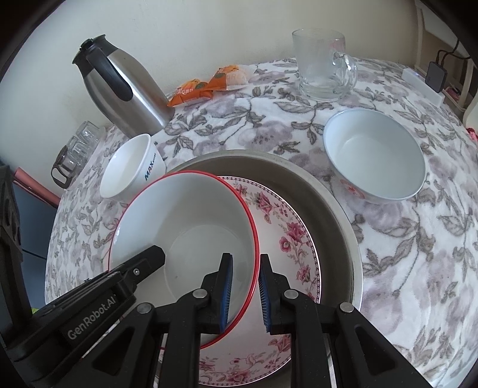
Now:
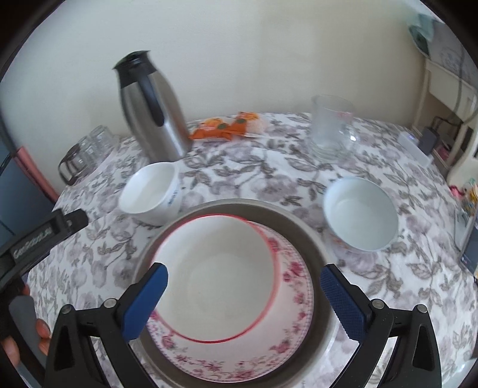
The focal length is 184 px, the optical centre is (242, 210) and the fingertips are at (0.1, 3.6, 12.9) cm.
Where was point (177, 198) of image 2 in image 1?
[154, 169]
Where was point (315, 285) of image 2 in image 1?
[323, 253]
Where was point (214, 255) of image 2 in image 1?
[188, 227]
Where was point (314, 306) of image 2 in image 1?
[322, 285]
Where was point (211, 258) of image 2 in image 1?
[185, 230]
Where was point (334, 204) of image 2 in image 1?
[339, 144]
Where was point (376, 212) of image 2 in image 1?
[394, 150]
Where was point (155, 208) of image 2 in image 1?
[130, 185]
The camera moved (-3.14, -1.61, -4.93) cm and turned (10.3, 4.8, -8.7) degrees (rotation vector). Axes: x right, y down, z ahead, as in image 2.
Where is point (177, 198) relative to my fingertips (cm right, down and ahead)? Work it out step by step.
In image 1: (154, 169)
Lens distortion: too large to triangulate
Depth: about 28.7 cm
Right of the camera: about -10.7 cm
Down from the camera: about -2.0 cm
Offset = (right, down, depth) - fingertips = (-10.7, -2.0, 28.7) - (0.1, 3.6, 12.9) = (-10.8, -5.6, 15.8) cm
Between the fingers? no
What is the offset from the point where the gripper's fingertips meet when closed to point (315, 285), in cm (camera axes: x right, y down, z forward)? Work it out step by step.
In image 1: (323, 253)
Lens distortion: too large to triangulate
Depth: about 15.8 cm
Right of the camera: about 7.1 cm
Down from the camera: about 7.3 cm
Offset = (right, down, depth) - fingertips = (7.1, 7.3, 15.8) - (0.1, 3.6, 12.9) = (7.0, 3.7, 2.9) cm
Between the fingers? no
